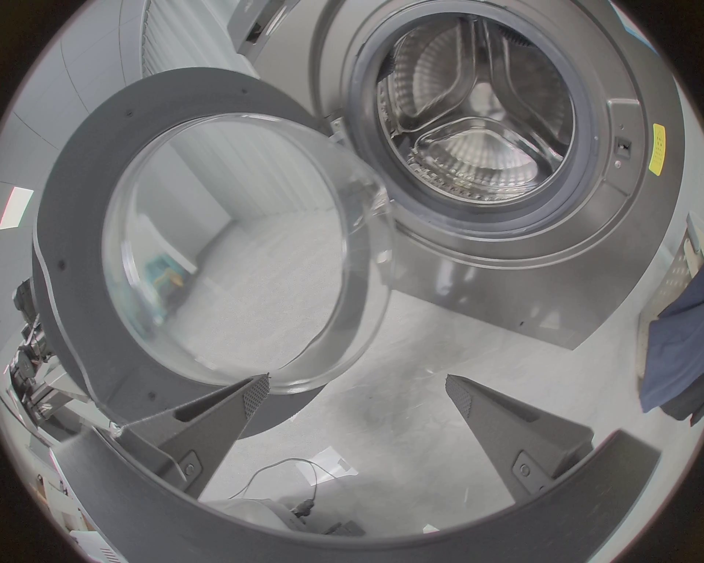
I'd like the distance from the camera to the surface at column 486, row 130. Tell me briefly.
=> The depth is 0.320 m.
Now find how far the surface at column 420, row 367 is from the surface at column 362, row 132. Tell me briefly.
=> Straight line: 0.536 m.
Estimate how far from the lens the surface at column 263, row 446 is. Tell me briefly.
=> Maybe 0.482 m.
Which is farther from the spot the photo was taken from, the surface at column 415, row 145 or the surface at column 448, row 403? Tell me briefly.
=> My answer is the surface at column 415, row 145.
